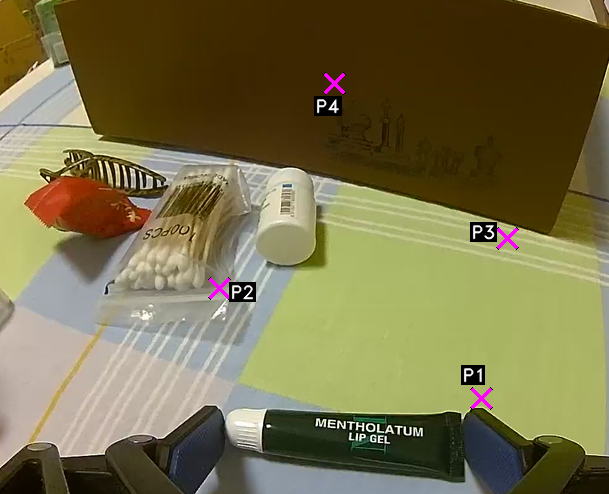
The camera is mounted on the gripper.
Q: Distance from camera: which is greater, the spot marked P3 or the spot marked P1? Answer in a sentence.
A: Of the spot marked P3 and the spot marked P1, the one sitting further away is the spot marked P3.
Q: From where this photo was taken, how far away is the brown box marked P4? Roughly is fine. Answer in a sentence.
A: By my estimate, the brown box marked P4 is 216 mm from the camera.
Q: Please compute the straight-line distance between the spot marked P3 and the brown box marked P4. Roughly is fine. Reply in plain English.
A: Straight-line distance, the spot marked P3 to the brown box marked P4: 115 mm.
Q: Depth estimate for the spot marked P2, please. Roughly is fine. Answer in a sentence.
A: The spot marked P2 appears at a camera distance of 202 mm.
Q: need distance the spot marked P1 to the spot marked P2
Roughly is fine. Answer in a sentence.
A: The Euclidean distance from the spot marked P1 to the spot marked P2 measures 119 mm.
